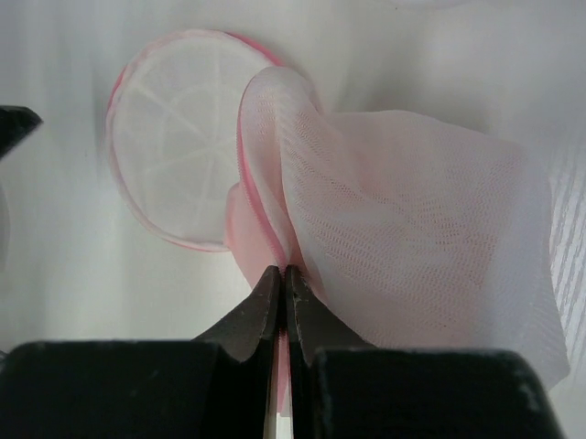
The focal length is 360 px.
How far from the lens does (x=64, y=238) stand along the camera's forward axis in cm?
37.4

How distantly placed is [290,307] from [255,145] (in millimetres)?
88

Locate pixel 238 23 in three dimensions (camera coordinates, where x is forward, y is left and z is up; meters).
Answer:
(0.252, 0.038, 0.141)

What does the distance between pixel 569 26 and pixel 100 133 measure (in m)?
0.350

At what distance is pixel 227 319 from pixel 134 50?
0.291 meters

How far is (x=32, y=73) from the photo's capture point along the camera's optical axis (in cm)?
35.9

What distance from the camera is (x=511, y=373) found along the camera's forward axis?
33mm

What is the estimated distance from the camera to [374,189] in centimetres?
19.6

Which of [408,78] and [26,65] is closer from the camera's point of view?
[408,78]

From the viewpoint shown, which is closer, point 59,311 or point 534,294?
point 534,294

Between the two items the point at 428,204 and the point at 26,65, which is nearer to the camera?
the point at 428,204

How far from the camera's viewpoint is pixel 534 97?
0.186 m

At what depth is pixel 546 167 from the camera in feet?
0.616

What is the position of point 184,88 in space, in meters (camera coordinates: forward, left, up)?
(0.277, 0.084, 0.104)

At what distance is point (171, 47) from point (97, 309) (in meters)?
0.268

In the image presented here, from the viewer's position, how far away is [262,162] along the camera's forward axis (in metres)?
0.160

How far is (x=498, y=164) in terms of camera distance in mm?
194

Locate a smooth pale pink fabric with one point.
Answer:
[240, 229]
